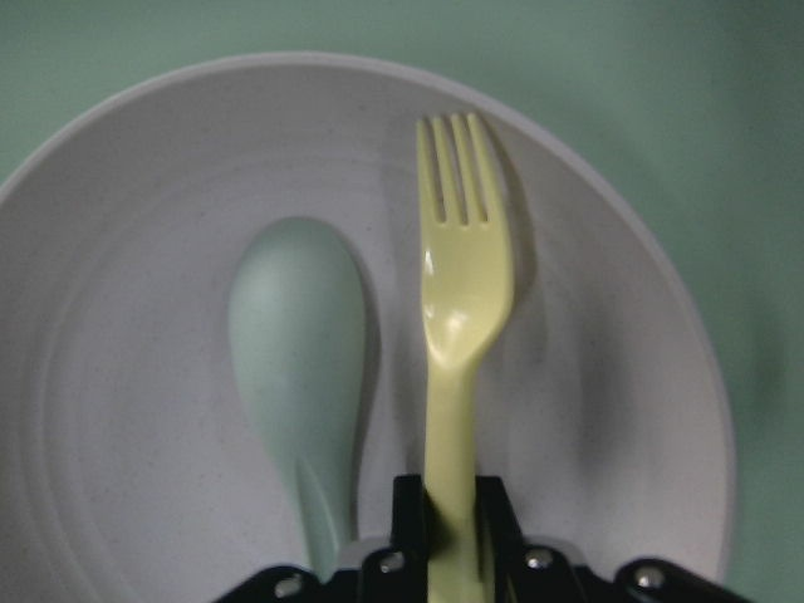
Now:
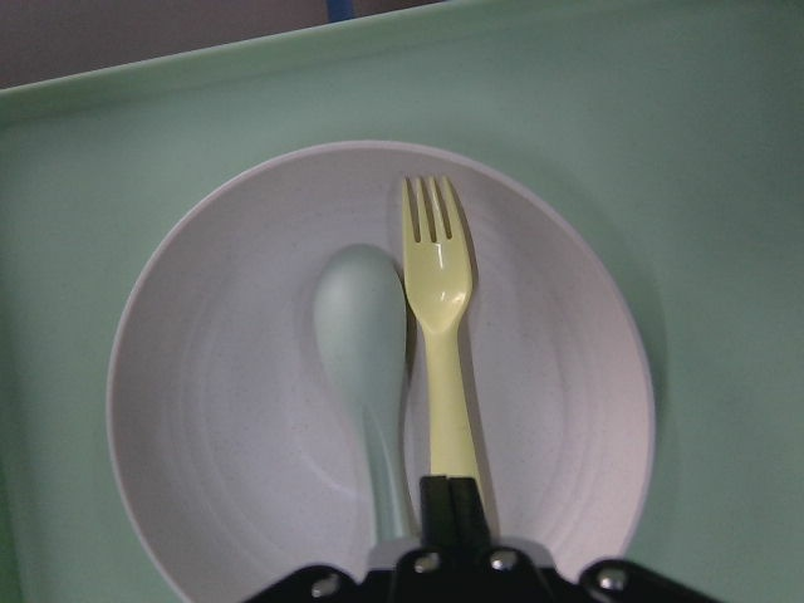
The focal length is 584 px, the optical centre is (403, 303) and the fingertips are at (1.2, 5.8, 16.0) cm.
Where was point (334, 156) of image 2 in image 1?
[258, 76]
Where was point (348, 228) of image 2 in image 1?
[283, 193]
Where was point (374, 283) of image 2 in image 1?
[317, 279]
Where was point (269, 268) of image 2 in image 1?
[165, 248]
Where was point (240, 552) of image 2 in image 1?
out of view
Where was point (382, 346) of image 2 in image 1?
[326, 372]
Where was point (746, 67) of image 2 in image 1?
out of view
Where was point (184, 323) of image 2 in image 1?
[40, 323]
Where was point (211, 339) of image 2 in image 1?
[83, 348]
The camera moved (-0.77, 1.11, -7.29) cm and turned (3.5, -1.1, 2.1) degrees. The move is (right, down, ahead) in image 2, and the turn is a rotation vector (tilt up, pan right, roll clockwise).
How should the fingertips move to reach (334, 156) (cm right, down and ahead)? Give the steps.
Same point in image 1: (258, 76)
Lens distortion: small
Without the rotation = (258, 76) rotated by (-3.5, 1.1, -2.1) degrees = (265, 122)
Parallax in x = 265 − 334 = -69 px
Pixels from centre = 265 − 403 = -138 px
Depth = (focal length × move right − pixels from centre × move ahead) ÷ parallax = (584 × (-0.77) − (-138) × (-7.29)) ÷ (-69) = (-449.68 − 1006.02) ÷ (-69) = -1455.7 ÷ (-69) = 21.1 cm
Right of the camera = (x − centre x) × depth ÷ focal length = (334 − 403) × 21.1 ÷ 584 = -2.5 cm
Down from the camera = (y − centre y) × depth ÷ focal length = (156 − 303) × 21.1 ÷ 584 = -5.3 cm
From the fingertips = (right, down, depth) − fingertips = (-2.5, -5.3, 21.1) − (1.2, 5.8, 16.0) = (-3.7, -11.1, 5.1) cm
Between the fingers? no
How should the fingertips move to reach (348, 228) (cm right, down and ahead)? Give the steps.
Same point in image 1: (283, 193)
Lens distortion: small
Without the rotation = (283, 193) rotated by (-3.5, 1.1, -2.1) degrees = (292, 234)
Parallax in x = 292 − 348 = -56 px
Pixels from centre = 292 − 403 = -111 px
Depth = (focal length × move right − pixels from centre × move ahead) ÷ parallax = (584 × (-0.77) − (-111) × (-7.29)) ÷ (-56) = (-449.68 − 809.19) ÷ (-56) = -1258.87 ÷ (-56) = 22.5 cm
Right of the camera = (x − centre x) × depth ÷ focal length = (348 − 403) × 22.5 ÷ 584 = -2.1 cm
Down from the camera = (y − centre y) × depth ÷ focal length = (228 − 303) × 22.5 ÷ 584 = -2.9 cm
From the fingertips = (right, down, depth) − fingertips = (-2.1, -2.9, 22.5) − (1.2, 5.8, 16.0) = (-3.3, -8.7, 6.5) cm
Between the fingers? no
